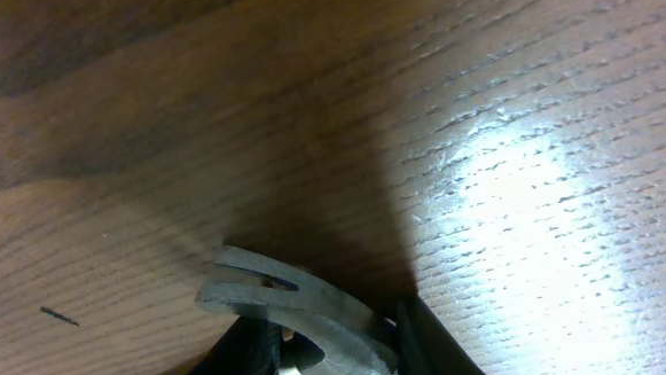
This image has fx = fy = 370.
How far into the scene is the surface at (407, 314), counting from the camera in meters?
0.082 m

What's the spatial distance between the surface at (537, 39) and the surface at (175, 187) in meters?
0.073 m

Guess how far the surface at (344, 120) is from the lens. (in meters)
0.068 m

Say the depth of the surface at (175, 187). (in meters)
0.079 m

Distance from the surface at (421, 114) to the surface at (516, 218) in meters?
0.032 m

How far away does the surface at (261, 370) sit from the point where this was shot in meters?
0.077 m

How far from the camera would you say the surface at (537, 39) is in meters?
0.059 m

